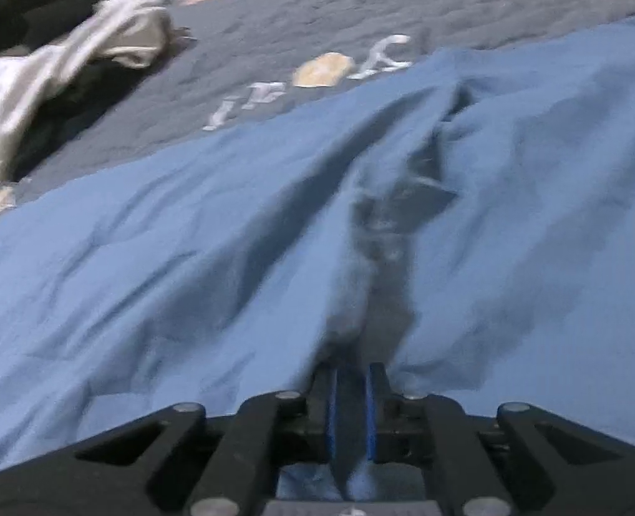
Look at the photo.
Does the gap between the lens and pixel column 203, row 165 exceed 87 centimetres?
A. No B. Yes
A

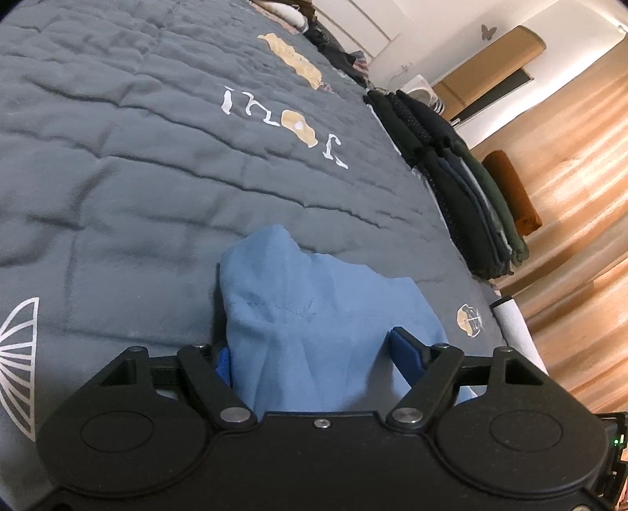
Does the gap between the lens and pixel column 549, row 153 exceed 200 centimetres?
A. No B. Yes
A

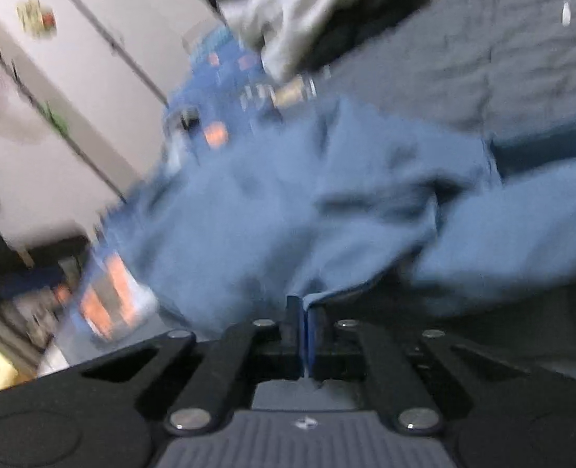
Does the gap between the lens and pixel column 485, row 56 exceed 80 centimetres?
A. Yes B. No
B

